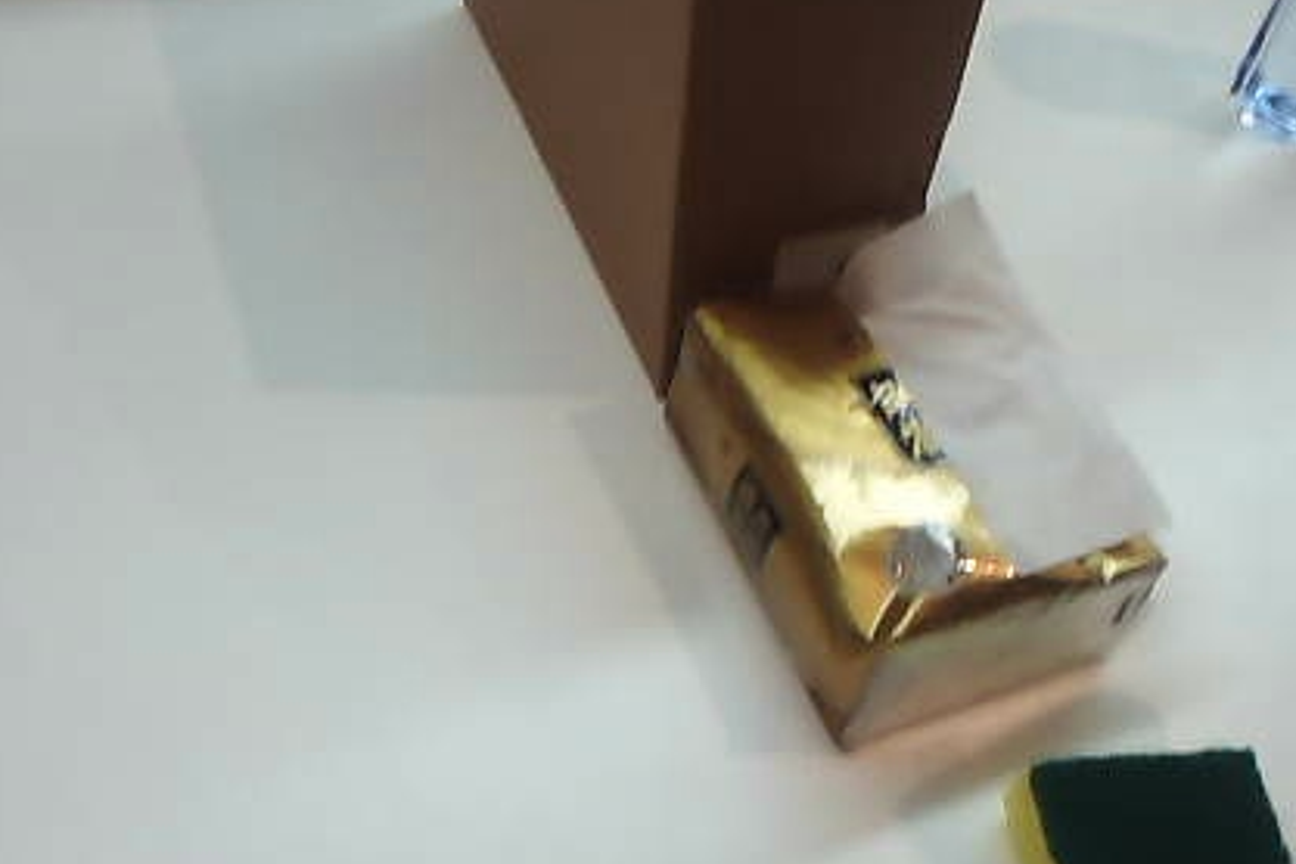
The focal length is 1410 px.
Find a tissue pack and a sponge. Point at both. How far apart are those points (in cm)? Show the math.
Tissue pack: pixel (909, 616), depth ≈ 37.9 cm
Sponge: pixel (1151, 850), depth ≈ 38.1 cm
Offset in the image plane ≈ 9.1 cm
Depth offset = 38.1 - 37.9 = 0.2 cm
Total distance = √(offset in the image plane² + depth offset²) = √(9.1² + 0.2²) = 9.1 cm
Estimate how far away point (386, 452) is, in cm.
45.3
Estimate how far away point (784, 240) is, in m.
0.448
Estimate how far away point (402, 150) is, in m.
0.542
